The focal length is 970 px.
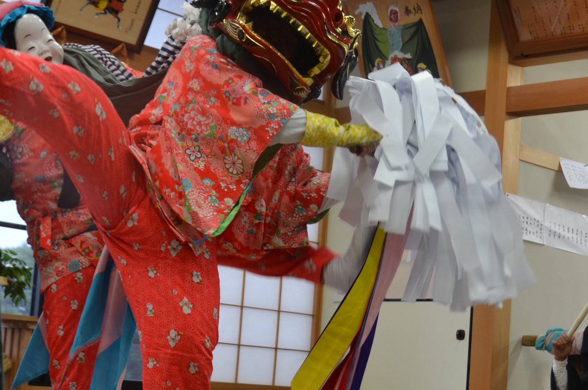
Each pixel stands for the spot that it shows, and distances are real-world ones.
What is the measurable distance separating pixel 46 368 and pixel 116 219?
31.0 inches

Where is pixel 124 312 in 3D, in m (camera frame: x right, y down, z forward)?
(-0.41, 0.29, 2.41)

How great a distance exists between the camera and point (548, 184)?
5.73m

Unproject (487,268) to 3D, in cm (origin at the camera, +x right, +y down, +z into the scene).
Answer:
(45, 17, 220)

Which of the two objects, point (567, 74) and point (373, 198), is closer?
point (373, 198)

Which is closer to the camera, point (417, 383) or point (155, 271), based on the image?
point (155, 271)

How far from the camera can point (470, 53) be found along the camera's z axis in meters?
5.58

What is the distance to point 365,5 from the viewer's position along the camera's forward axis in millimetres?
5629

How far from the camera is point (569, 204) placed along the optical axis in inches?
232

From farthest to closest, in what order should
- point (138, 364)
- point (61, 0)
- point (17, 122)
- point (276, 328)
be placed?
point (276, 328)
point (61, 0)
point (138, 364)
point (17, 122)

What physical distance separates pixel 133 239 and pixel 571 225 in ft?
13.9

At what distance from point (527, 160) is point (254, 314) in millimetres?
1828

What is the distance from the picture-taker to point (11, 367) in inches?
173

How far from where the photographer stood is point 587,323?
19.4ft

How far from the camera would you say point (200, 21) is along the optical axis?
245 cm

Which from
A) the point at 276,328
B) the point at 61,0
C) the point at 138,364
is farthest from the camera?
the point at 276,328

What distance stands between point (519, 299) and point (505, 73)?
1291mm

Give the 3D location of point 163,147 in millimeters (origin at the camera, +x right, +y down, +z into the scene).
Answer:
(-289, -105, 2198)

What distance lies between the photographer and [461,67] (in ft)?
18.4

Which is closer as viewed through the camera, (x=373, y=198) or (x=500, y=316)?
(x=373, y=198)

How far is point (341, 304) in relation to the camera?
2354mm

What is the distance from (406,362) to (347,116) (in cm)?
150

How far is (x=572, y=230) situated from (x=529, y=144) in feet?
2.05
